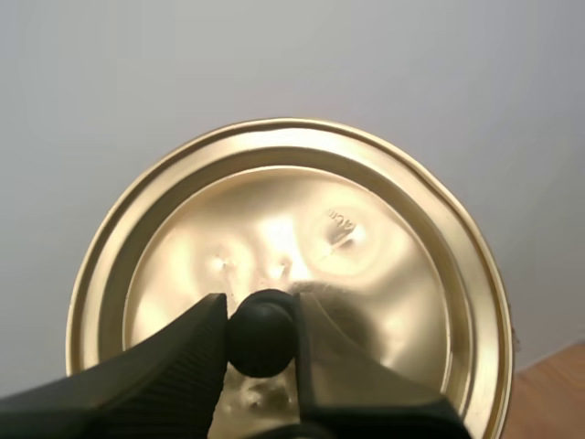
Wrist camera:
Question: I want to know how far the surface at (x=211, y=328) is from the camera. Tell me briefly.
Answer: Looks like 0.103 m.

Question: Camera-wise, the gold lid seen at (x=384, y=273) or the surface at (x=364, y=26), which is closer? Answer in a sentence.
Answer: The closer one is the gold lid seen at (x=384, y=273).

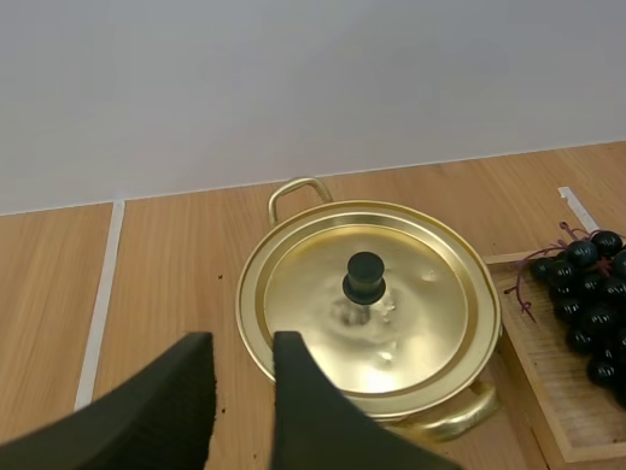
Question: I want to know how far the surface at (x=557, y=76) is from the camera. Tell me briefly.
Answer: Looks like 0.448 m.

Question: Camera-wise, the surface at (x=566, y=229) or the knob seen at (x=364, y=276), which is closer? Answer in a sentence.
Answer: The closer one is the knob seen at (x=364, y=276).

